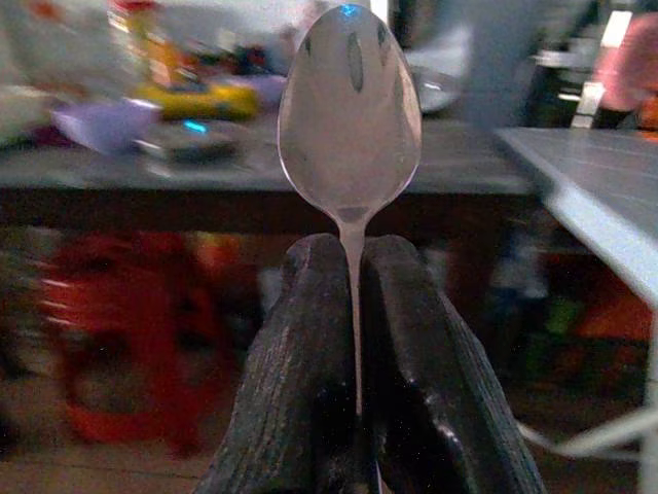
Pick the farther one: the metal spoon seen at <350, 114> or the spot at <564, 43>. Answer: spot at <564, 43>
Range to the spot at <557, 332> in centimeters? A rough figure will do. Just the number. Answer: 95
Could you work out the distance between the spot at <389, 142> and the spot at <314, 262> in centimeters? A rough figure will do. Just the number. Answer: 5
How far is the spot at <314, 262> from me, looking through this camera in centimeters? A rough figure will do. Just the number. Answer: 8
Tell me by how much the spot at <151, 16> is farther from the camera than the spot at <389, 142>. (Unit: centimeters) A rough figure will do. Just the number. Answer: 93
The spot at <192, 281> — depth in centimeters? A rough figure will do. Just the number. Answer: 95
